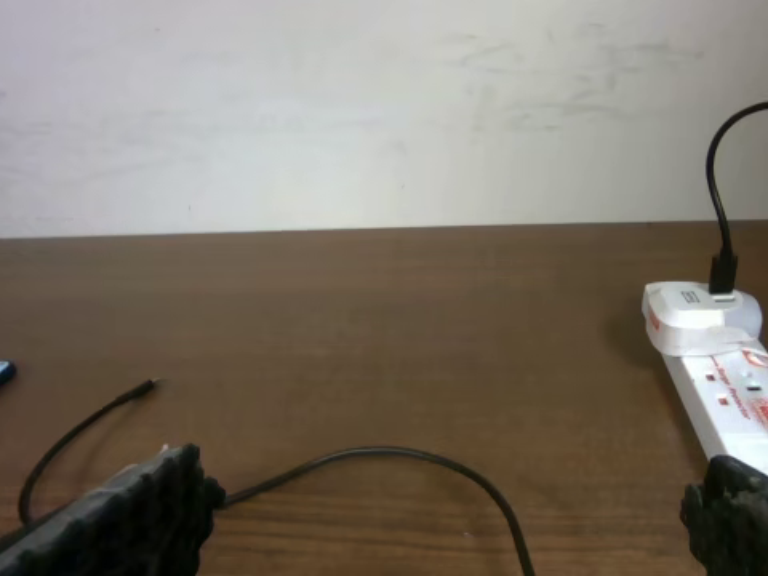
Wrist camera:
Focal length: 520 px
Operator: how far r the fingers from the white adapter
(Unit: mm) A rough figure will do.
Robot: 272 mm.
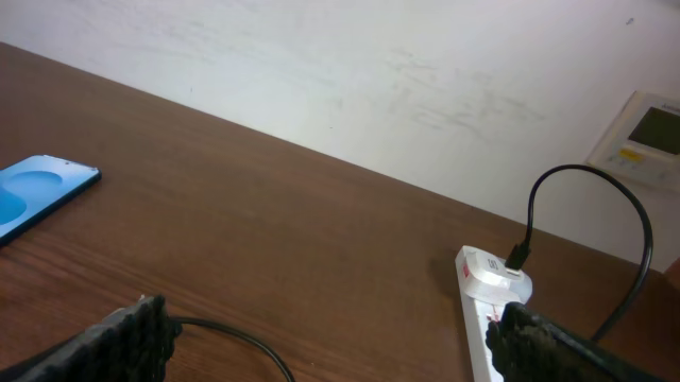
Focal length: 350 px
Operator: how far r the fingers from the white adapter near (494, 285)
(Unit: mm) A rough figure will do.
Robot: 306 mm.
